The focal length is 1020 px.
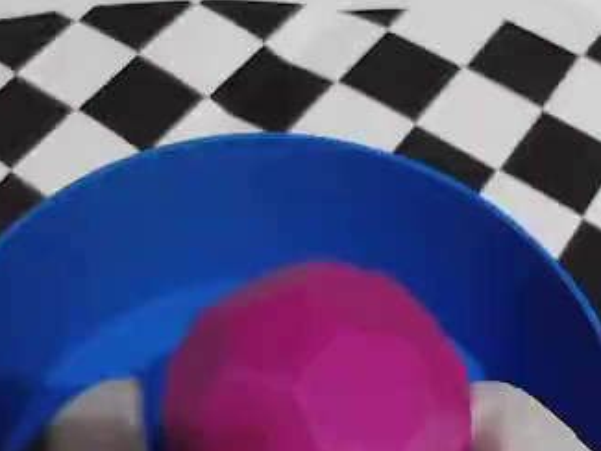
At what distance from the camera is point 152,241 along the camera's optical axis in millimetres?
172

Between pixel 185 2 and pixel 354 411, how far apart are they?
0.487ft

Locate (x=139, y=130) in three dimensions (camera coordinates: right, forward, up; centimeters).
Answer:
(-3.4, 20.9, 2.0)

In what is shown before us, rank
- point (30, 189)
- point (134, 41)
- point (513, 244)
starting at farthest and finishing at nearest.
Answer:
point (134, 41), point (30, 189), point (513, 244)

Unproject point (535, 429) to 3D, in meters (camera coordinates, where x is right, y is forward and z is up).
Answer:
(0.025, 0.104, -0.022)

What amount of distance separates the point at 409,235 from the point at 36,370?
2.70 inches

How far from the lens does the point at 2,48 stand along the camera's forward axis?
22.3cm

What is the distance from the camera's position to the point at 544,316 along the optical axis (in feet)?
0.493

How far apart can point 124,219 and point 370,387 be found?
0.070m

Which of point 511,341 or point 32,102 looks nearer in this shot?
point 511,341

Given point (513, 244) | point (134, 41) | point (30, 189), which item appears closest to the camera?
point (513, 244)

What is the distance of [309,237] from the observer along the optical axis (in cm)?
17.6

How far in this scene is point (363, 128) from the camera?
210 millimetres

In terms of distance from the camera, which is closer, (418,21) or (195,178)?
(195,178)

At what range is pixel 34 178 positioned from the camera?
0.201 meters

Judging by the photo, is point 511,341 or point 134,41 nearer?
point 511,341

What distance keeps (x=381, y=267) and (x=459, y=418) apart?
67mm

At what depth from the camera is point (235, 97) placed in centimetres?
21.5

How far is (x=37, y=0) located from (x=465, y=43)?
0.102 m

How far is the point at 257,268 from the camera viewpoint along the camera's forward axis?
0.604 ft

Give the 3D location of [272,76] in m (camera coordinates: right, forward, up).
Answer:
(-0.006, 0.218, 0.032)

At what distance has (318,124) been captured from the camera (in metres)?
0.210

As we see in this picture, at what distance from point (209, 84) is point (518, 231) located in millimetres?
92
